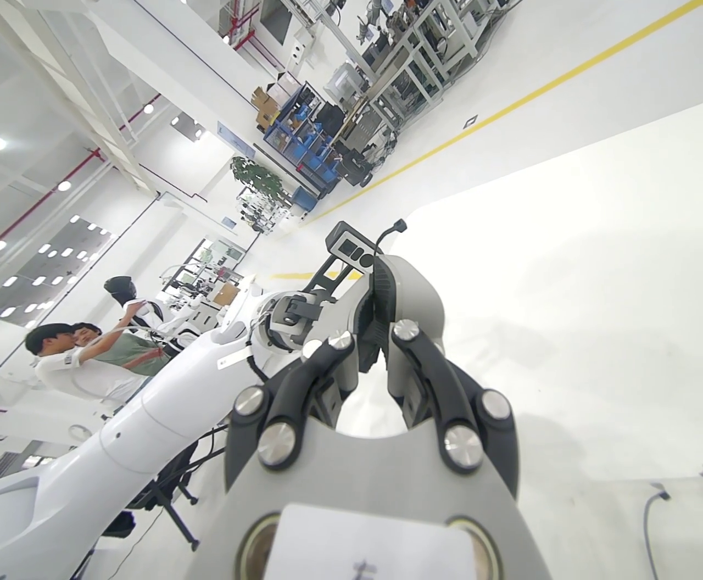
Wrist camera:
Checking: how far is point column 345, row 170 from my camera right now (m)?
3.829 m

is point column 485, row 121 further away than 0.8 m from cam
yep

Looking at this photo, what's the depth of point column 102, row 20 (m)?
3.358 m

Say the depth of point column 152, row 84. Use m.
4.086 m

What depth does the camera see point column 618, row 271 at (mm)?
256 mm

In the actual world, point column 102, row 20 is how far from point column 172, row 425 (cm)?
598.3 cm

